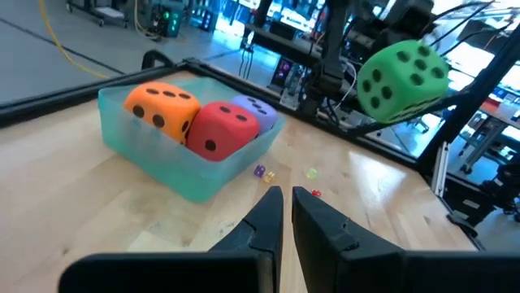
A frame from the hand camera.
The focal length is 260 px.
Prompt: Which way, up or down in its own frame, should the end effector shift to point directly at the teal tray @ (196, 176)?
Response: down

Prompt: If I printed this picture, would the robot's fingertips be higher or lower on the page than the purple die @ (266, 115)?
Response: Lower.

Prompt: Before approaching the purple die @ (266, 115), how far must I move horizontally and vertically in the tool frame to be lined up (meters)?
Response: left: 0.01 and down: 0.04

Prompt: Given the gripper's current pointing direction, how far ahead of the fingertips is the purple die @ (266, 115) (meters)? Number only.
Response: 0.32

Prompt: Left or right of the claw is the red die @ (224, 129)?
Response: left

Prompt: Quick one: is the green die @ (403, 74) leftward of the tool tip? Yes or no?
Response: No.

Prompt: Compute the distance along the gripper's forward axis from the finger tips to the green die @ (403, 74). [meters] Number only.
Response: 0.13

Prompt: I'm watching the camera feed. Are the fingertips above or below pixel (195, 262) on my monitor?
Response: Above.

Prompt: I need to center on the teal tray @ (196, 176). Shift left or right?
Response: left

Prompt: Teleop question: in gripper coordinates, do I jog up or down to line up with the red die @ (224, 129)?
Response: down

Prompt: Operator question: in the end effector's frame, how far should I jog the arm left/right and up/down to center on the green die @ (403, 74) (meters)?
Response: right: 0.11 and up: 0.04

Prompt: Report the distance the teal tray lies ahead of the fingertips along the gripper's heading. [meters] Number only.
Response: 0.17

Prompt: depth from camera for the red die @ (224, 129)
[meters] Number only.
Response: 0.34

